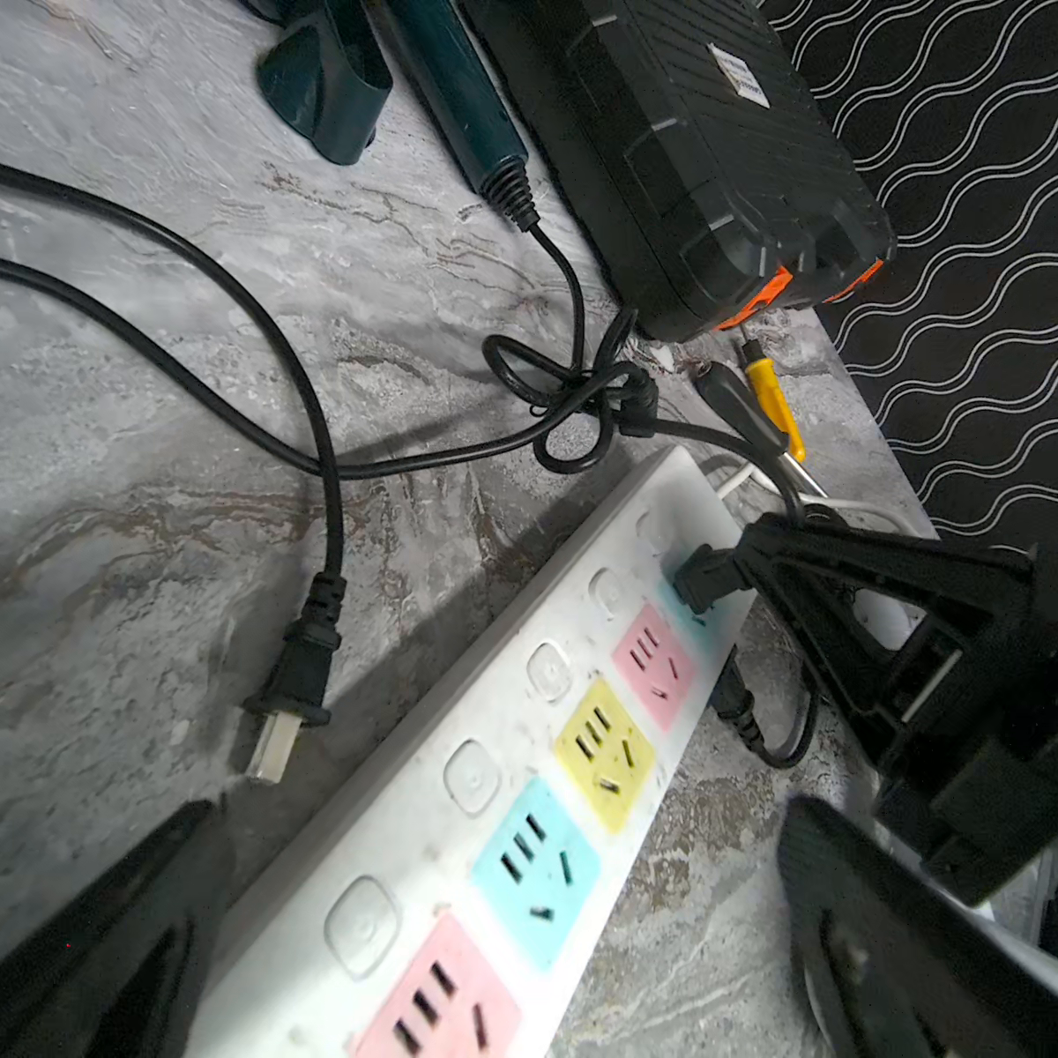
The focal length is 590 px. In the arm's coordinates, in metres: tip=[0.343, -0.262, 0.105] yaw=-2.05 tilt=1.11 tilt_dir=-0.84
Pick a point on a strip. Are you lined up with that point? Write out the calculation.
Strip: pixel (483, 825)
Where the gripper would land if lowered straight down: (364, 845)
Offset right in the image ~ 0.031 m
Offset up in the image ~ 0.005 m
Image right, in the arm's axes = (cos(yaw), sin(yaw)) = (cos(-2.05), sin(-2.05)) = (-0.461, -0.887)
Image up, in the arm's axes = (-sin(yaw), cos(yaw)) = (0.887, -0.461)
Move = offset right * image right + offset up * image up = 0.031 * (-0.461, -0.887) + 0.005 * (0.887, -0.461) = (-0.010, -0.030) m
Target = tip + move = (0.343, -0.262) + (-0.010, -0.030) = (0.333, -0.292) m
Distance to move = sqrt((-0.010)**2 + (-0.030)**2) = 0.032 m
Lined up (within 0.02 m)? 0.032 >= 0.02, so no
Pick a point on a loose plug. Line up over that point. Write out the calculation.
Loose plug: pixel (295, 678)
Where the gripper would land if lowered straight down: (364, 845)
Offset right in the image ~ -0.017 m
Offset up in the image ~ 0.037 m
Image right, in the arm's axes = (cos(yaw), sin(yaw)) = (cos(-2.05), sin(-2.05)) = (-0.461, -0.887)
Image up, in the arm's axes = (-sin(yaw), cos(yaw)) = (0.887, -0.461)
Move = offset right * image right + offset up * image up = -0.017 * (-0.461, -0.887) + 0.037 * (0.887, -0.461) = (0.041, -0.002) m
Target = tip + move = (0.343, -0.262) + (0.041, -0.002) = (0.384, -0.264) m
Distance to move = sqrt(0.041**2 + (-0.002)**2) = 0.041 m
Already lined up (within 0.02 m)? 0.041 >= 0.02, so no
